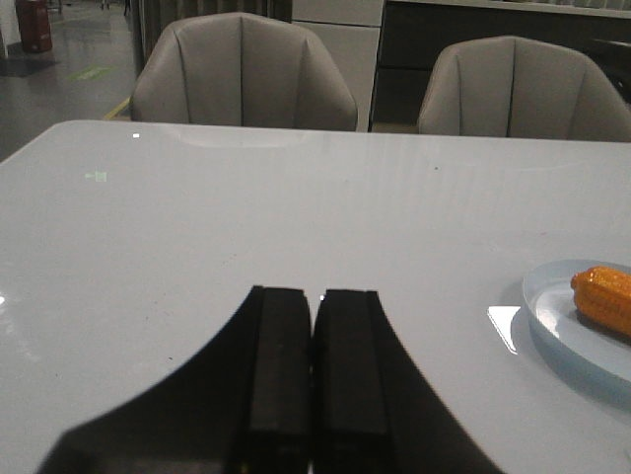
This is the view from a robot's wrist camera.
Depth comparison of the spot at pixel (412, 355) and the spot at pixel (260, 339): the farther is the spot at pixel (412, 355).
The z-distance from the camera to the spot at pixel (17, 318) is 38 centimetres.
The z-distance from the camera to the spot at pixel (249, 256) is 49 centimetres.
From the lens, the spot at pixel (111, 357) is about 35 centimetres away.
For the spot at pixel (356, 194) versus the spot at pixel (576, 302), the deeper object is the spot at pixel (356, 194).
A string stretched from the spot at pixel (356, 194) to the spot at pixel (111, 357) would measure 39 centimetres.
